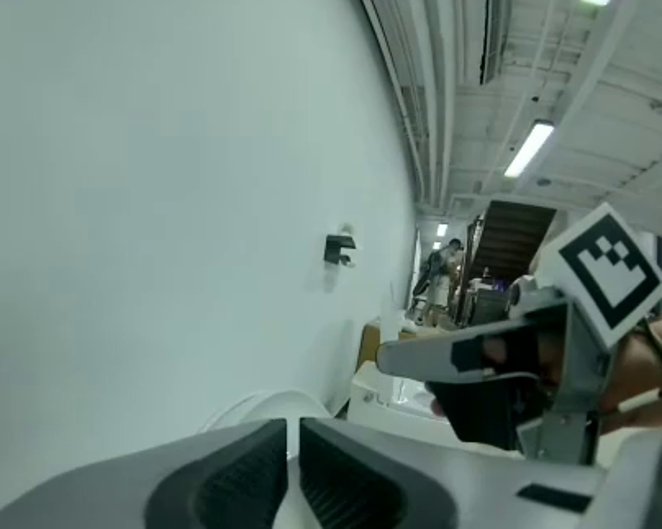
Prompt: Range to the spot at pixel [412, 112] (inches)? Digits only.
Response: 91.2

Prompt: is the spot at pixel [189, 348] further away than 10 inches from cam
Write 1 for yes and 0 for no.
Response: 1

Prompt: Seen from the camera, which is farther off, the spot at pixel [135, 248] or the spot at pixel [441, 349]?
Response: spot at pixel [135, 248]

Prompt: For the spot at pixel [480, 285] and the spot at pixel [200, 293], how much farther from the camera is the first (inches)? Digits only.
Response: 160.3

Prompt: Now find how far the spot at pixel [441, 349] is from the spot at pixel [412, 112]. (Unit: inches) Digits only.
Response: 110.1

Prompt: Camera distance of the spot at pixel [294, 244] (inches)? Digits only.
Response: 29.0

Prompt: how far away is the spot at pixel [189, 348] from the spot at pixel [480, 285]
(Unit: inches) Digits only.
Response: 203.6

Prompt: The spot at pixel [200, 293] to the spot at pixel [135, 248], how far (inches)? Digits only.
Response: 6.2

